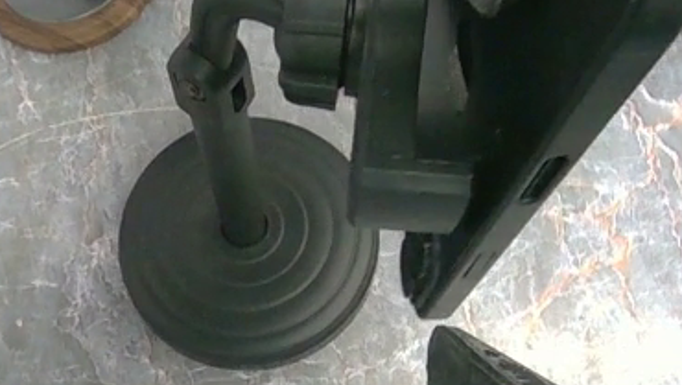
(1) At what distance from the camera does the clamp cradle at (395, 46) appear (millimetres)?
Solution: 155 millimetres
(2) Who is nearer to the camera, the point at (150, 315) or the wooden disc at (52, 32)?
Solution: The point at (150, 315)
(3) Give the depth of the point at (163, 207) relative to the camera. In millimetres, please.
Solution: 343 millimetres
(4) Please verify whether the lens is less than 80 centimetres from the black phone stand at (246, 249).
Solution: Yes
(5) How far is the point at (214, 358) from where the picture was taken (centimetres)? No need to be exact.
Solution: 32 centimetres
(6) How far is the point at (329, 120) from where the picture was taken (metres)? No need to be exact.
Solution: 0.38 metres
